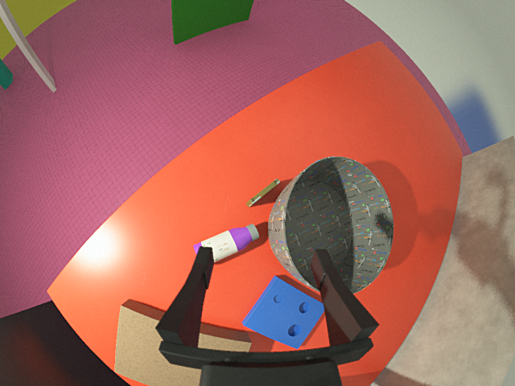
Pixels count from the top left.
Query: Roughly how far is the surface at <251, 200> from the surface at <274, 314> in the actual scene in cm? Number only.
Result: 22.9
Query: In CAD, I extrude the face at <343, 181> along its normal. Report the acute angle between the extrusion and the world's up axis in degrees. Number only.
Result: 82
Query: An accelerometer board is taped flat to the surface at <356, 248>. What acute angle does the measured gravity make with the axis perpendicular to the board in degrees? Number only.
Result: 80
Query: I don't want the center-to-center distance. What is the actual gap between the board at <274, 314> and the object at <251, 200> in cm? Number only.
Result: 14.5
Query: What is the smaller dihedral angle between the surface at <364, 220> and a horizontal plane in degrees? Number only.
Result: 82
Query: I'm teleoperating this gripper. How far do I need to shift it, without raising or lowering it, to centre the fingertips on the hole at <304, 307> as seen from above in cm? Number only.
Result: 20.1
